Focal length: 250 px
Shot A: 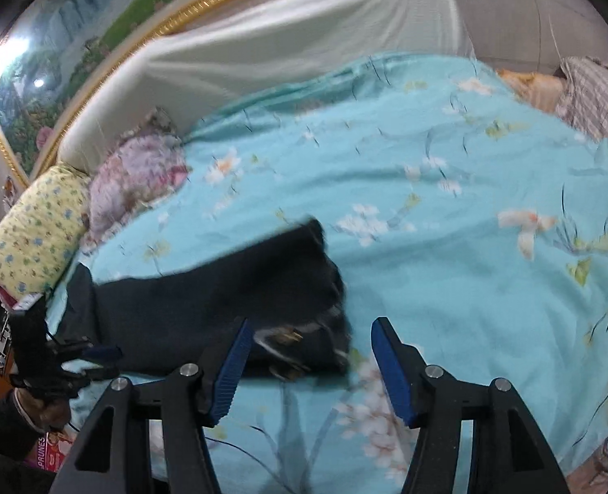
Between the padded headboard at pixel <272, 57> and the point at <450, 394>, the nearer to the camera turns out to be the point at <450, 394>.
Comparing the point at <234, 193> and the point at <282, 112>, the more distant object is the point at <282, 112>.
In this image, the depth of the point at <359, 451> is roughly 0.105 m.
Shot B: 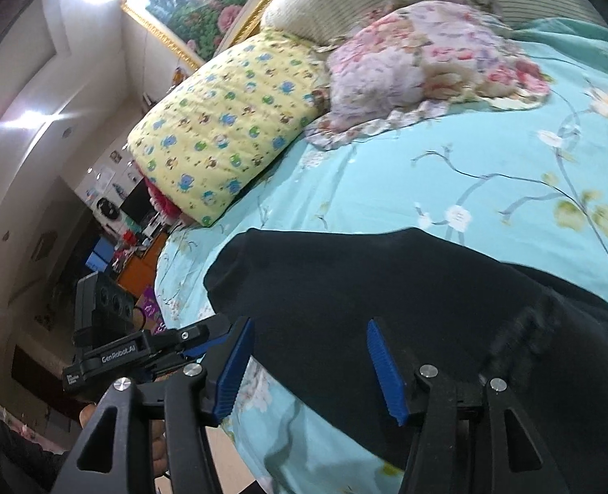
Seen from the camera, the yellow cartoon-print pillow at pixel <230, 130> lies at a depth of 0.480 m.
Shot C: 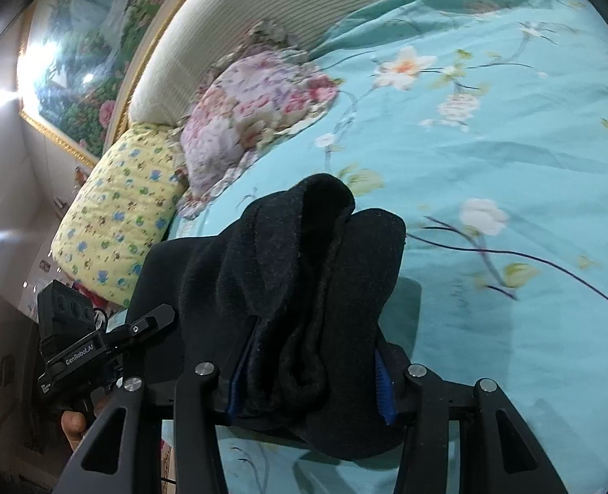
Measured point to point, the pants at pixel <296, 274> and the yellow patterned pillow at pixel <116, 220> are 0.661 m apart.
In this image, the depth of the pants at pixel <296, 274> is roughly 0.092 m.
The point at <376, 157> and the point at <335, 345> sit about 0.201 m from each other.
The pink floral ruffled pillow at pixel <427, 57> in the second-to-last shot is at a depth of 0.268 m.
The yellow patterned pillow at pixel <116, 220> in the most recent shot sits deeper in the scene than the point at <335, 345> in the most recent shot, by 0.439 m.
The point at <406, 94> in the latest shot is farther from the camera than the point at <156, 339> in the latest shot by 0.077 m.
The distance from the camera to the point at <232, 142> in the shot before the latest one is 0.482 m.
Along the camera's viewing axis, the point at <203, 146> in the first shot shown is 0.572 m out.
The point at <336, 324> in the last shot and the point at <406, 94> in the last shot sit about 0.291 m from each other.
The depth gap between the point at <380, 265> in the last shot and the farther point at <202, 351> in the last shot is 0.031 m.
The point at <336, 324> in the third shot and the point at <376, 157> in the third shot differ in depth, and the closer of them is the point at <336, 324> in the third shot.
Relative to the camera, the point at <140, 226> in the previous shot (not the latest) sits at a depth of 2.341 m.
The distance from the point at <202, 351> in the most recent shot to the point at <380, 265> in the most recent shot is 0.113 m.
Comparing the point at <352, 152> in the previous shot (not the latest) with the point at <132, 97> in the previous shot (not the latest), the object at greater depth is the point at <132, 97> in the previous shot (not the latest).
